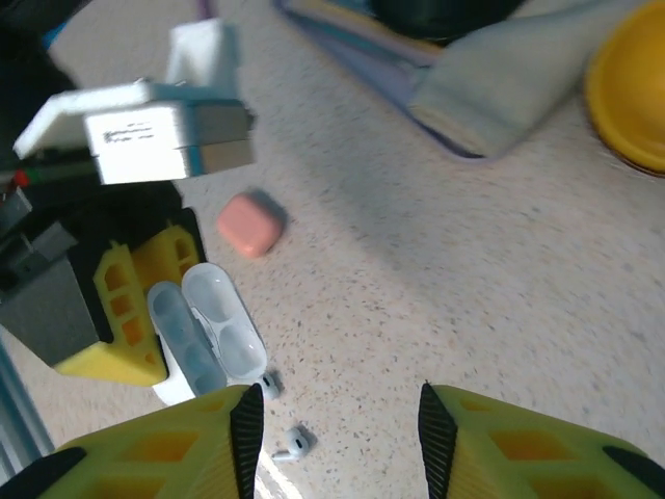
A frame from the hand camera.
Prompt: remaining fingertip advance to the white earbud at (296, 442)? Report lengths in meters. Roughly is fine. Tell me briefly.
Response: Roughly 0.15 m.

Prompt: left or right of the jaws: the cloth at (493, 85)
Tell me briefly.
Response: right

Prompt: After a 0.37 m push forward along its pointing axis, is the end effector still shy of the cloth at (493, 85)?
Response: No.

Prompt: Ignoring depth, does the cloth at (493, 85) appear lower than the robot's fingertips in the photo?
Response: No.

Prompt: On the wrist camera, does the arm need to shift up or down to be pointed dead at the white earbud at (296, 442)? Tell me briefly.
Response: Down, in the image.

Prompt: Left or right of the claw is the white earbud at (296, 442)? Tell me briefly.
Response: Looks like left.

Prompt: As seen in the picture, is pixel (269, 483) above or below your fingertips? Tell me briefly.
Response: Pixel (269, 483) appears below the fingertips in the picture.

